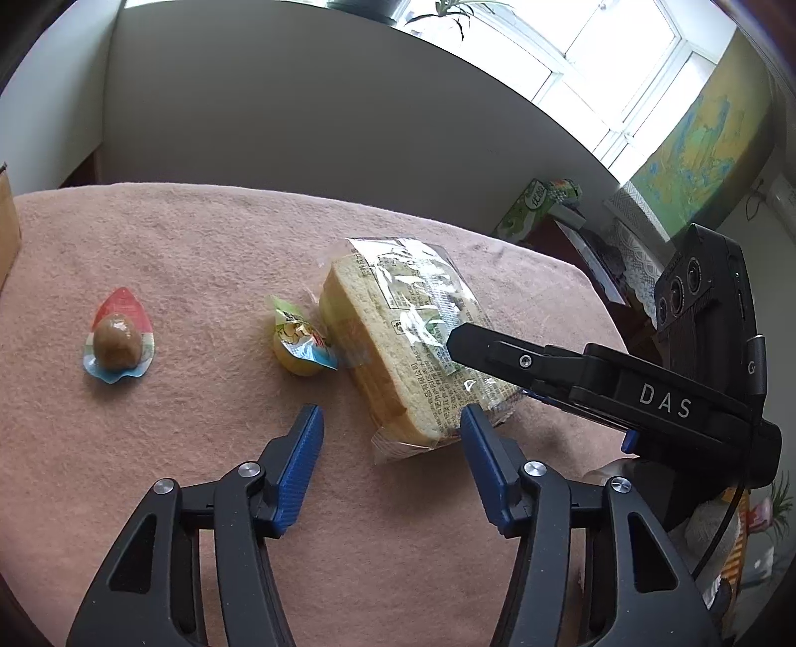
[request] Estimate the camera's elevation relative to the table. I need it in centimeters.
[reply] 13.0cm
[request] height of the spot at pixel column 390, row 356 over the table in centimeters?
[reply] 3.1cm
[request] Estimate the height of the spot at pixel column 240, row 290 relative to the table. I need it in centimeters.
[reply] 0.0cm
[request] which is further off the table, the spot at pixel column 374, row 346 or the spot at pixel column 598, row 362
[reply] the spot at pixel column 598, row 362
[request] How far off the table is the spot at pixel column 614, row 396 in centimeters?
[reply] 9.2cm
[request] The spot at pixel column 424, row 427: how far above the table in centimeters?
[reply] 2.8cm
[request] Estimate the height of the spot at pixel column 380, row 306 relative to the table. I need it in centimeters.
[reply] 3.4cm
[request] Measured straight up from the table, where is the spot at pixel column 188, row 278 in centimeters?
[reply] 0.0cm
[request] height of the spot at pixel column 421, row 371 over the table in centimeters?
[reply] 3.1cm
